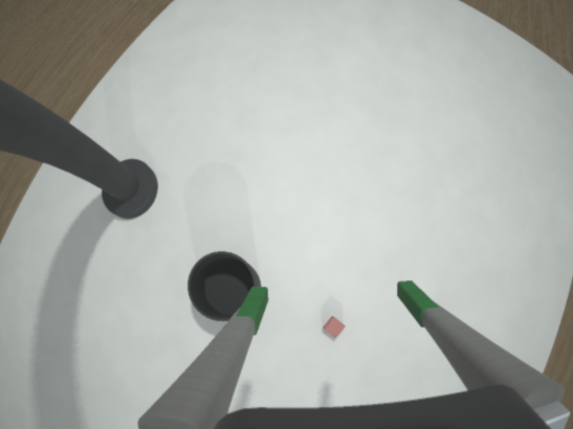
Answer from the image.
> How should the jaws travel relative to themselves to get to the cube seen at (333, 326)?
20 mm to the right, 128 mm down and 242 mm forward
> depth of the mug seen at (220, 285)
433 mm
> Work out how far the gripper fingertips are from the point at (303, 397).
322 mm
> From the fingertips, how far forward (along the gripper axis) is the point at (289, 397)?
225 mm
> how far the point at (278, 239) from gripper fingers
300 mm
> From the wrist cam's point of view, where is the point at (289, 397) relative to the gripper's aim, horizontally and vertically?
35 mm to the left and 228 mm down
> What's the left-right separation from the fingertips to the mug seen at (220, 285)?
130 mm to the left
